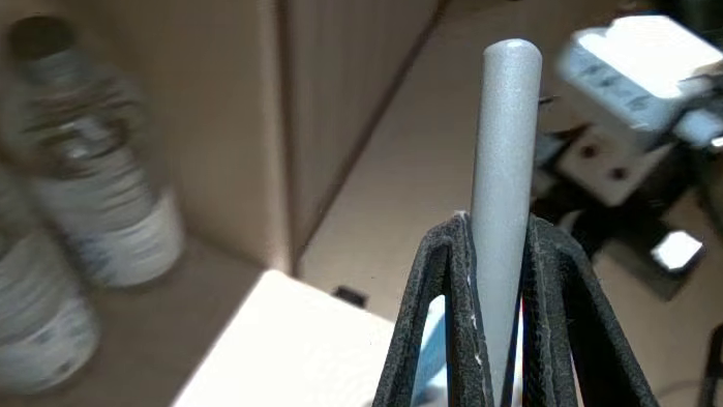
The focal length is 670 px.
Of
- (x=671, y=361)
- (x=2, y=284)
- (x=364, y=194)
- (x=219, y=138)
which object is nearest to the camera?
(x=2, y=284)

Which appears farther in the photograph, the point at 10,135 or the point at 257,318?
the point at 257,318

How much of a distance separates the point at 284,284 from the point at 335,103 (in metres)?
0.790

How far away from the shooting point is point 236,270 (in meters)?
0.482

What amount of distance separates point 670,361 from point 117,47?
3.988 feet

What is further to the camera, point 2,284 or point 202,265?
point 202,265

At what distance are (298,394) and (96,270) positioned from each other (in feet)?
0.479

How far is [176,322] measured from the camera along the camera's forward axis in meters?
0.456

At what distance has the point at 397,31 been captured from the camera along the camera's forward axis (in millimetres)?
1511

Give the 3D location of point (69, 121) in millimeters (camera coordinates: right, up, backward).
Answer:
(-142, 39, -353)

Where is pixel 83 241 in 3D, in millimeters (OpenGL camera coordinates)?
(-159, -23, -409)

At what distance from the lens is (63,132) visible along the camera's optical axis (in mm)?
354

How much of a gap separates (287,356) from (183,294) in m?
0.085

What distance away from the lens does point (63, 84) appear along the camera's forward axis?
342 millimetres

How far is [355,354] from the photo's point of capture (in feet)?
1.464

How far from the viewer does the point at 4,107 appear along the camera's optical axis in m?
0.358

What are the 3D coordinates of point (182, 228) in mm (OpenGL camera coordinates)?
(-118, -17, -468)

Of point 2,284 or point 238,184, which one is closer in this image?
point 2,284

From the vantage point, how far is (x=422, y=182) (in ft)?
5.065

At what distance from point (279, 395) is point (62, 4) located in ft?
0.821

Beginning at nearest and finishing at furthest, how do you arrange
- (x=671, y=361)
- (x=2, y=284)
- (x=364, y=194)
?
(x=2, y=284) → (x=671, y=361) → (x=364, y=194)

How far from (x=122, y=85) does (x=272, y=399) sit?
203mm

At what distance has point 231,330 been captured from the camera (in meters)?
0.453
